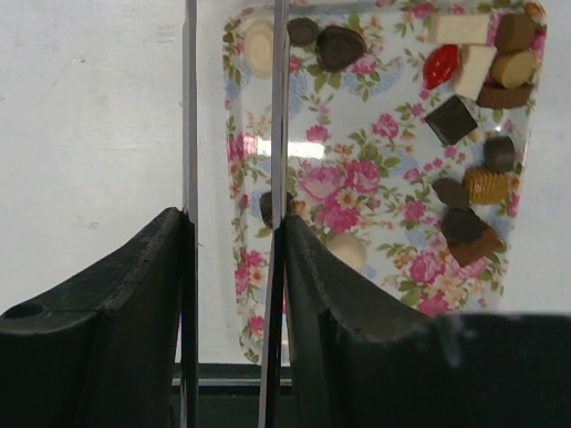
range to the chocolate @ (450, 121)	33 centimeters
depth to the floral tray	36 centimeters
